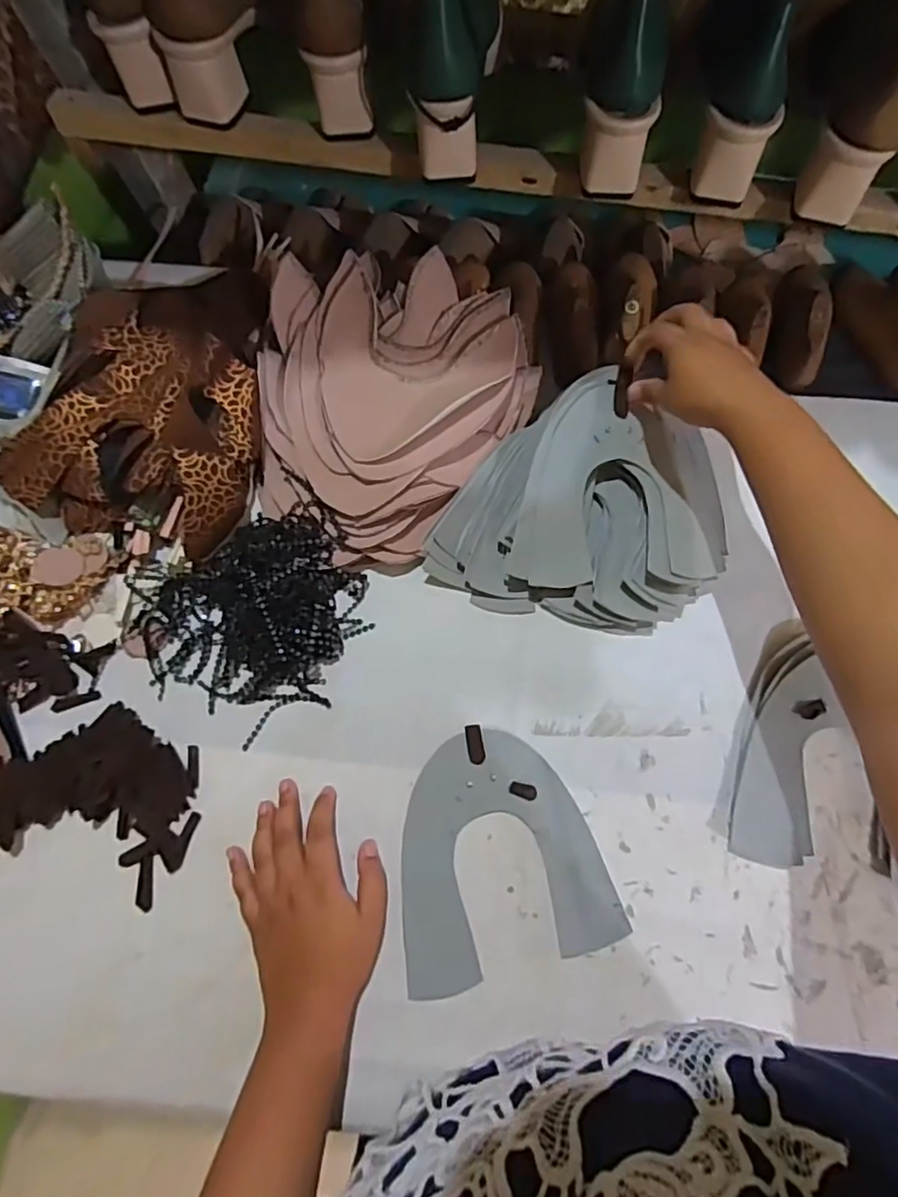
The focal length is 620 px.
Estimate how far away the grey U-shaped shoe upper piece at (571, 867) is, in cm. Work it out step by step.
Endpoints: (473, 724), (471, 989)
Physical span ≈ 19.3 cm
Apparent span = sqrt((473 - 471)^2 + (989 - 724)^2) = 265 px
Depth = focal length * physical span / apparent span = 620 * 19.3 / 265 = 45.2 cm
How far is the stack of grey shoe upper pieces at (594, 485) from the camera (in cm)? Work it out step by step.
Endpoints: (615, 366), (441, 584)
Physical span ≈ 22.7 cm
Apparent span = sqrt((615 - 441)^2 + (584 - 366)^2) = 279 px
Depth = focal length * physical span / apparent span = 620 * 22.7 / 279 = 50.4 cm
